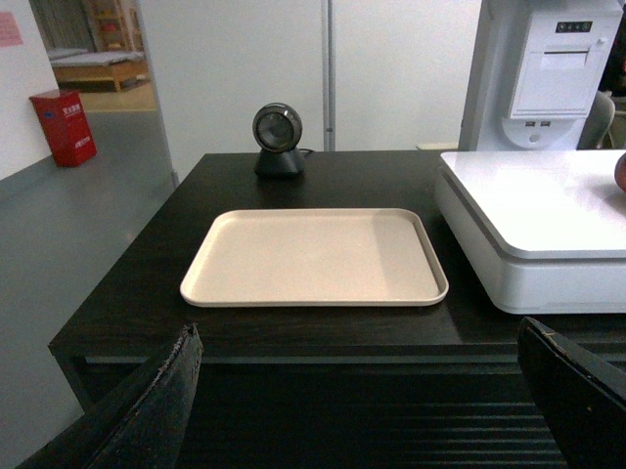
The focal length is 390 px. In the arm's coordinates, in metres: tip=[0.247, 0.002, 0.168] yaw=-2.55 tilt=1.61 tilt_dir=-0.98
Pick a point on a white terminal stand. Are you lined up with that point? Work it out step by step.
White terminal stand: at (546, 268)
Going straight down, the gripper lands: below the image
Gap right in the image ≈ 0.199 m
Gap up in the image ≈ 0.228 m
Image right, in the arm's axes = (cos(yaw), sin(yaw)) = (cos(-2.55), sin(-2.55)) = (-0.830, -0.558)
Image up, in the arm's axes = (-sin(yaw), cos(yaw)) = (0.558, -0.830)
Move = gap right * image right + gap up * image up = 0.199 * (-0.830, -0.558) + 0.228 * (0.558, -0.830) = (-0.038, -0.300) m
Target = tip + move = (0.247, 0.002) + (-0.038, -0.300) = (0.209, -0.298) m
Length of the move = sqrt((-0.038)^2 + (-0.300)^2) = 0.302 m
Lined up (within 0.02 m)? 0.302 >= 0.02, so no
